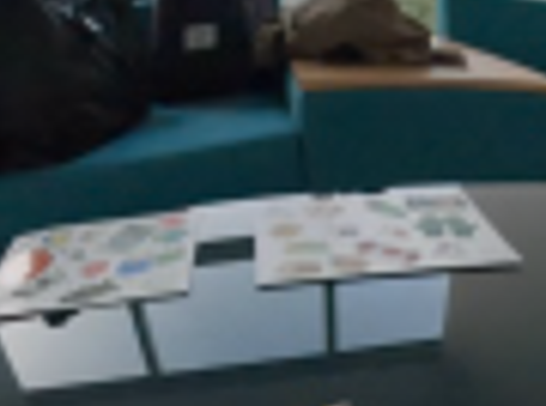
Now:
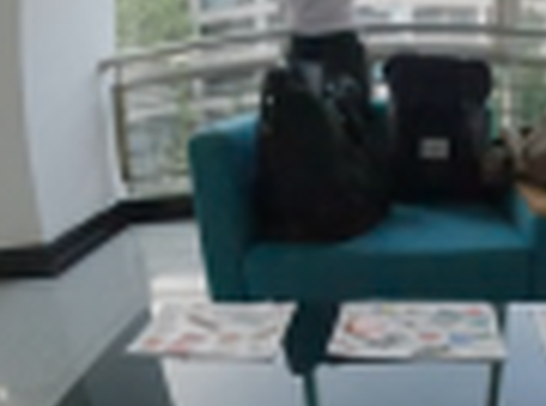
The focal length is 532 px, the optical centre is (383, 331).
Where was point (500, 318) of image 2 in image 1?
[207, 226]
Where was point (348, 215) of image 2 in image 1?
[80, 125]
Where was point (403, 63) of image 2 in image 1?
out of view
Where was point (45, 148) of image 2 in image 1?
out of view
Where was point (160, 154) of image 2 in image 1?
out of view
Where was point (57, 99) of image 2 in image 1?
out of view
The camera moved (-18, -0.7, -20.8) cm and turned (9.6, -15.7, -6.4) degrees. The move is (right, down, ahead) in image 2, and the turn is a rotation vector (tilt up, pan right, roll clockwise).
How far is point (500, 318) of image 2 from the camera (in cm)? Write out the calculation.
Same point in image 1: (207, 226)
Lens distortion: too large to triangulate
Estimated depth ≈ 70.7 cm
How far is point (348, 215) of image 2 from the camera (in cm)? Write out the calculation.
Same point in image 1: (80, 125)
Lens distortion: too large to triangulate
Estimated depth ≈ 110.7 cm
